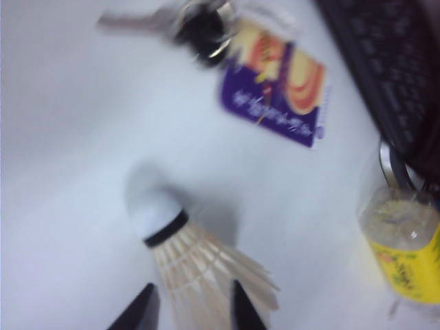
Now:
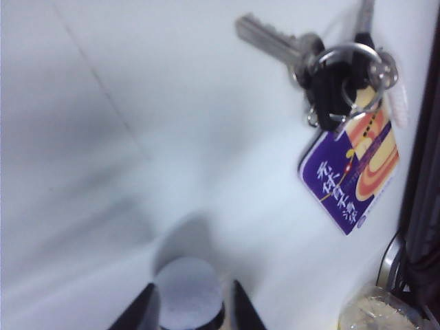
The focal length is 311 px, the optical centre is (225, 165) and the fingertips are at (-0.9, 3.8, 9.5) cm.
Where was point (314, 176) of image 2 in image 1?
[234, 106]
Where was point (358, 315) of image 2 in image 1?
[377, 219]
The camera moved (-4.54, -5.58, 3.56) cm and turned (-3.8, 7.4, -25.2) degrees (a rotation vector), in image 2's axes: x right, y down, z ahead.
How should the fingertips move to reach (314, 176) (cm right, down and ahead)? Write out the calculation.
Match in image 1: (234, 106)
Lens distortion: small
With the camera's turn undone = (234, 106) rotated by (3.8, -7.4, 25.2) degrees = (224, 86)
Disparity in x = 224 - 314 = -90 px
Pixels from centre = 224 - 225 = -1 px
Depth = (focal length · move right - pixels from centre · move ahead) / disparity = (311 · (-4.54) - (-1) · 3.56) / (-90) = (-1411.94 - (-3.56)) / (-90) = -1408.38 / (-90) = 15.6 cm
Right of the camera = (x - centre x) · depth / focal length = (314 - 225) · 15.6 / 311 = 4.5 cm
Down from the camera = (y - centre y) · depth / focal length = (176 - 165) · 15.6 / 311 = 0.6 cm
From the fingertips = (right, down, depth) - fingertips = (4.5, 0.6, 15.6) - (-0.9, 3.8, 9.5) = (5.4, -3.2, 6.1) cm
Between the fingers? no
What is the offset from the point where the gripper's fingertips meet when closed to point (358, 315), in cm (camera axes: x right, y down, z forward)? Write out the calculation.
Match in image 1: (377, 219)
Lens distortion: small
With the camera's turn undone = (377, 219) rotated by (3.8, -7.4, 25.2) degrees = (299, 244)
Disparity in y = 244 - 315 = -71 px
Pixels from centre = 244 - 165 = 79 px
Depth = (focal length · move down - pixels from centre · move ahead) / disparity = (311 · (-5.58) - 79 · 3.56) / (-71) = (-1735.38 - 281.24) / (-71) = -2016.62 / (-71) = 28.4 cm
Right of the camera ≈ 12.0 cm
Down from the camera ≈ 13.6 cm
From the fingertips = (right, down, depth) - fingertips = (12.0, 13.6, 28.4) - (-0.9, 3.8, 9.5) = (12.9, 9.8, 18.9) cm
Between the fingers? no
